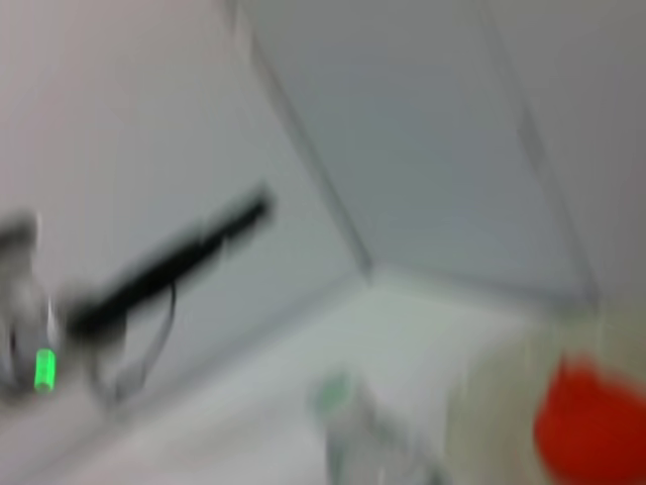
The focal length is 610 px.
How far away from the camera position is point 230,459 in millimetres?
609

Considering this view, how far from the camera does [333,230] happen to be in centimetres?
93.7

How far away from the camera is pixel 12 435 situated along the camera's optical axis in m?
0.801

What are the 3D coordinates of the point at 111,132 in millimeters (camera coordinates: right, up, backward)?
(-278, 141, -784)

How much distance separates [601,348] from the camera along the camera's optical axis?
0.487 metres

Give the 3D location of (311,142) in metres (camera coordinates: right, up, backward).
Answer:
(-0.027, 0.148, -0.896)

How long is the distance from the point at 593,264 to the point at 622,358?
0.398 feet

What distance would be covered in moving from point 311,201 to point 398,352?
333 millimetres

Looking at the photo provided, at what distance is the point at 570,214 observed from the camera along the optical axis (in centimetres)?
55.4

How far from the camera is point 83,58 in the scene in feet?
2.502

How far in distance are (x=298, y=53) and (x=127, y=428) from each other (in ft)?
1.719

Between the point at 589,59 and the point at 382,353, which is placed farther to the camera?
the point at 382,353

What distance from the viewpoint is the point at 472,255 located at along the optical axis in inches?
28.28

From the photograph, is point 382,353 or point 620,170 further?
point 382,353

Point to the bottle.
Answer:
(353,435)

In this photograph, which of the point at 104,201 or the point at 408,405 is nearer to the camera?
the point at 408,405

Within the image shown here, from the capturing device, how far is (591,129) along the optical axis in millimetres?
481

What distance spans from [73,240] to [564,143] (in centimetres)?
59.0
